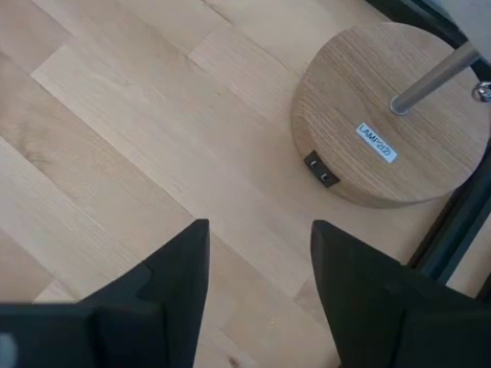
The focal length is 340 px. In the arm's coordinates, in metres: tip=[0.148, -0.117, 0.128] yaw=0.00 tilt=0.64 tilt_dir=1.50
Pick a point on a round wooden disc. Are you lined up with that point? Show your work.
Round wooden disc: pixel (374, 59)
Spot straight below the gripper: (237, 262)
Offset right in the picture ≈ 0.097 m
Offset up in the picture ≈ 0.142 m
Picture right, in the arm's axes = (cos(yaw), sin(yaw)) = (cos(0.00), sin(0.00)) = (1.000, 0.000)
Picture up, in the arm's axes = (-sin(yaw), cos(yaw)) = (0.000, 1.000)
Move = offset right × picture right + offset up × picture up = 0.097 × (1.000, 0.000) + 0.142 × (0.000, 1.000) = (0.097, 0.142) m
New position = tip + move = (0.148, -0.117) + (0.097, 0.142) = (0.245, 0.025) m
Length of the move = √(0.097² + 0.142²) = 0.172 m
Lined up (within 0.02 m)? 0.172 ≥ 0.02, so no
